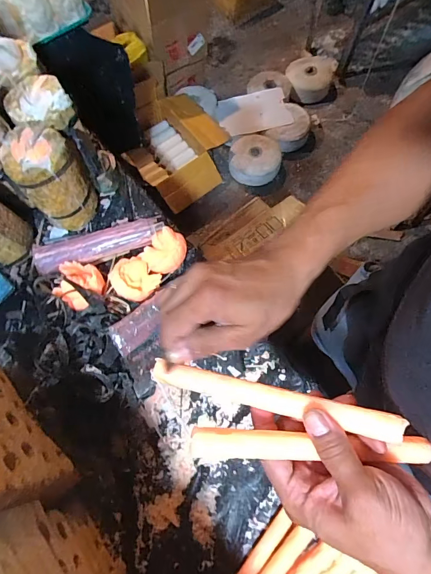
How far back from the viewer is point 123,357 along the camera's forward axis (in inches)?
19.69

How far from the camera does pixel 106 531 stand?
1.566 feet

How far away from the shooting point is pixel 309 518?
24.1cm

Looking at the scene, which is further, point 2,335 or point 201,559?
point 2,335

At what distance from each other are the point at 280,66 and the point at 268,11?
0.359 meters

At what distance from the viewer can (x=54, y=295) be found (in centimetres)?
51.9

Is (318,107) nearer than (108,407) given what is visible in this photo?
No

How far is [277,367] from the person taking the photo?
53.7 centimetres

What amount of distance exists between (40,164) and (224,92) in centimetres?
139.0

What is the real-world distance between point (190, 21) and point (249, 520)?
1541mm

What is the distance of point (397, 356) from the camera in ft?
0.995

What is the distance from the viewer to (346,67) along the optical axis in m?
1.659

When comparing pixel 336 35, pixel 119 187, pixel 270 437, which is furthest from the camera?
pixel 336 35

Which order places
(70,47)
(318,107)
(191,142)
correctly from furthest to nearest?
1. (318,107)
2. (191,142)
3. (70,47)

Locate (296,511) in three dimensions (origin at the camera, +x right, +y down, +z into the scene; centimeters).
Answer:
(5.8, 15.9, 24.9)

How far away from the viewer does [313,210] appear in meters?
0.325

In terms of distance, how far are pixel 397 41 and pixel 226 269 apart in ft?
6.759

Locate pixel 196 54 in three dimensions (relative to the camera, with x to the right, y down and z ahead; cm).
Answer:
(-7.8, -94.4, 142.3)

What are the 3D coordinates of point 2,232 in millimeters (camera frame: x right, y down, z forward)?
(-318, -82, 525)

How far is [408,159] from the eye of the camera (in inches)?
12.50

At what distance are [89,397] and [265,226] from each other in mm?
706

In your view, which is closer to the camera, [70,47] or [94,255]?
[94,255]

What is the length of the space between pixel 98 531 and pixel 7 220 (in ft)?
1.530
